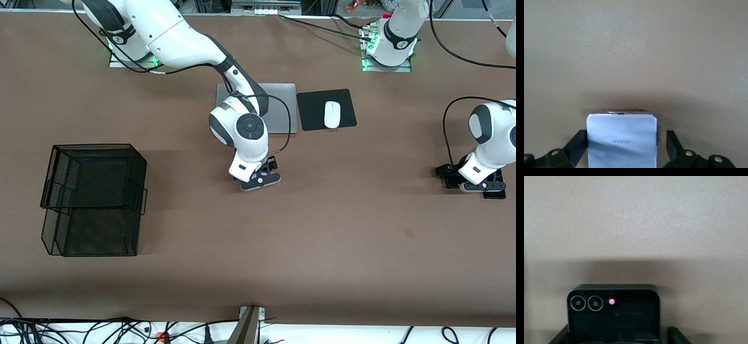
Quick one: depth of the small squarish black phone near 614,314? In inches, please. Tell me briefly.
The small squarish black phone near 614,314 lies at roughly 4.7 in from the camera.
please estimate depth for pixel 646,235
In inches, please. Tell me briefly.
The distance from the camera to pixel 646,235 is 5.1 in.
distance from camera to pixel 599,251? In inches, please. Tell me briefly.
From the viewpoint of this photo, pixel 599,251 is 5.2 in away.
